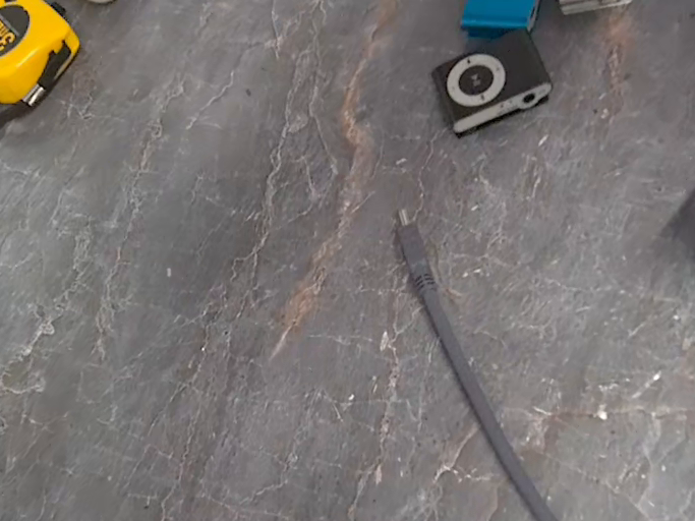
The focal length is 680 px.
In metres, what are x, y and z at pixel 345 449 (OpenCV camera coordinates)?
(-0.002, 0.066, 0.249)

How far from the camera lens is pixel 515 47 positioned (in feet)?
0.939

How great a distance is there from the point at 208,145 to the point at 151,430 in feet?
0.419

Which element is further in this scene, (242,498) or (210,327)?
(210,327)

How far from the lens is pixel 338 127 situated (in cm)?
30.8

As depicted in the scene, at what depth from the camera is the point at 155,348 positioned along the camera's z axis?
0.287 m

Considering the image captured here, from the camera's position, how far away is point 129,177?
0.327 metres

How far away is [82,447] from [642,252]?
9.08 inches

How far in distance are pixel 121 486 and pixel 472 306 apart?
0.155 meters

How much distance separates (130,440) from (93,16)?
0.227 meters

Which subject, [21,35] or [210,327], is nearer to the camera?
[210,327]

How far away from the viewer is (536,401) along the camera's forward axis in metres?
0.240

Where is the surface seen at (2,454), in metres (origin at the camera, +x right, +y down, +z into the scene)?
(-0.153, 0.081, 0.285)

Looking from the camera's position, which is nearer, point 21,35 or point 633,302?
point 633,302

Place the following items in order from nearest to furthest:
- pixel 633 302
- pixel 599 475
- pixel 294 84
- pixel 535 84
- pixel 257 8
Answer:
pixel 599 475, pixel 633 302, pixel 535 84, pixel 294 84, pixel 257 8

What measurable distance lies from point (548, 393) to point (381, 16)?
0.180 metres

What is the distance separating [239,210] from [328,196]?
0.041 meters

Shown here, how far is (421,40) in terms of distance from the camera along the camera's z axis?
0.315 m

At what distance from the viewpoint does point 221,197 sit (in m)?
0.309

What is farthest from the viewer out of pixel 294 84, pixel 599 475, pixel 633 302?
pixel 294 84

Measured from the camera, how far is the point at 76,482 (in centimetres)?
27.1

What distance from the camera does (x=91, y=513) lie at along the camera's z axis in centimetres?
26.4

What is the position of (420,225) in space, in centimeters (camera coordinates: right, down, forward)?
(2.8, -1.2, 27.8)
